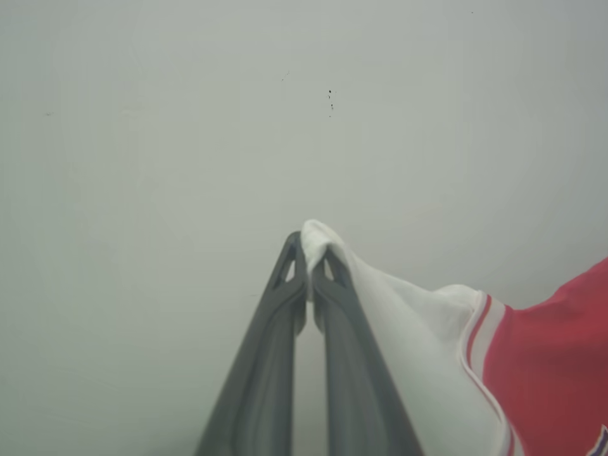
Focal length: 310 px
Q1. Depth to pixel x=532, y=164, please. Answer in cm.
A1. 61.8 centimeters

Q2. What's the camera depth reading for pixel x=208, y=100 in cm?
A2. 59.7 centimeters

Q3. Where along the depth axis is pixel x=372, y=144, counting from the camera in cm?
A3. 60.7 centimeters

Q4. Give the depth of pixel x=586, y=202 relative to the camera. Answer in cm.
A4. 63.0 centimeters

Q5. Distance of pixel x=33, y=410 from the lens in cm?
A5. 65.2 centimeters

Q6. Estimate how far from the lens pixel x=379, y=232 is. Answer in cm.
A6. 62.2 centimeters

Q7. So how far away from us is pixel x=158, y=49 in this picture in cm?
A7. 57.7 centimeters

